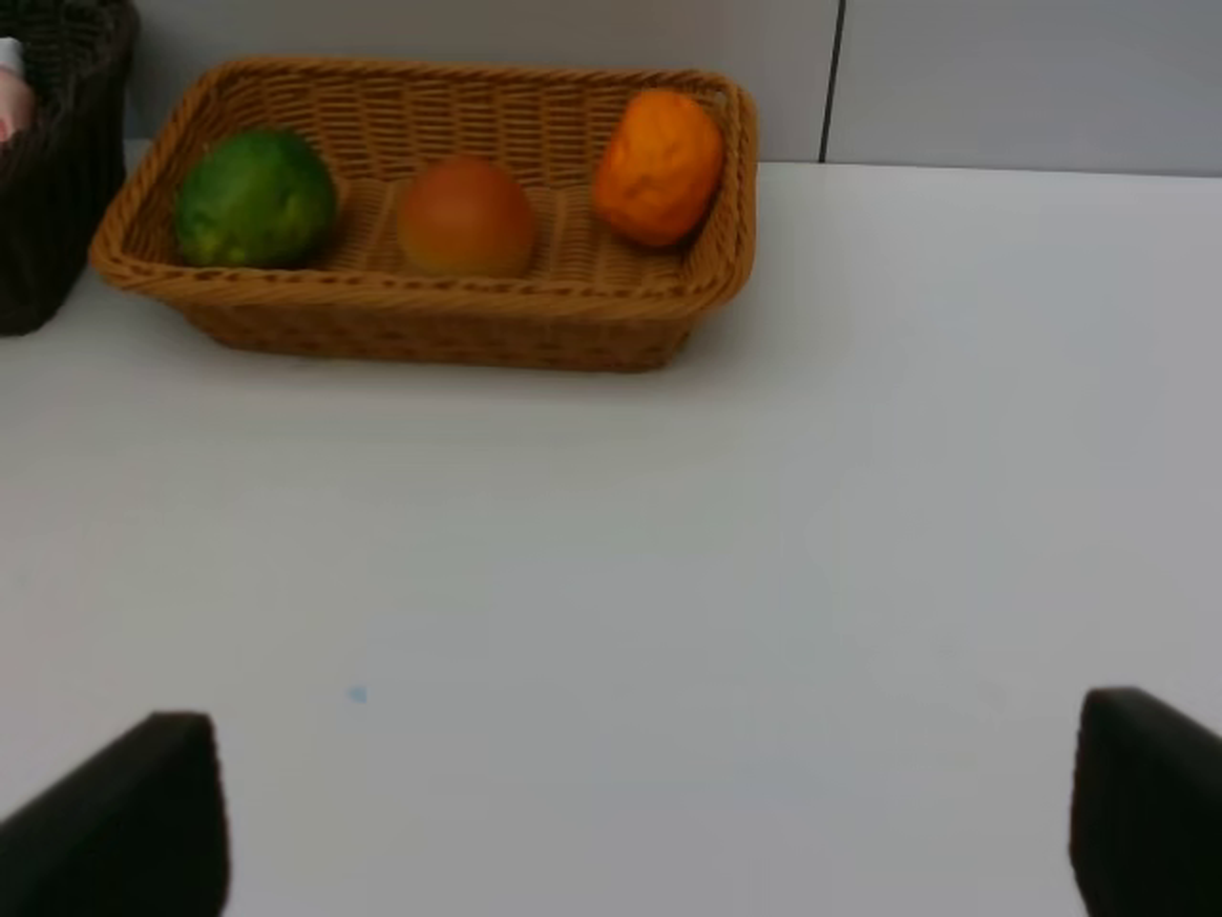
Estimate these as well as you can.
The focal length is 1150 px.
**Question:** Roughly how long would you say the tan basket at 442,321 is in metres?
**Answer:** ~0.301 m

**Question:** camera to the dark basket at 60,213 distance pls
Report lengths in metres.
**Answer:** ~0.574 m

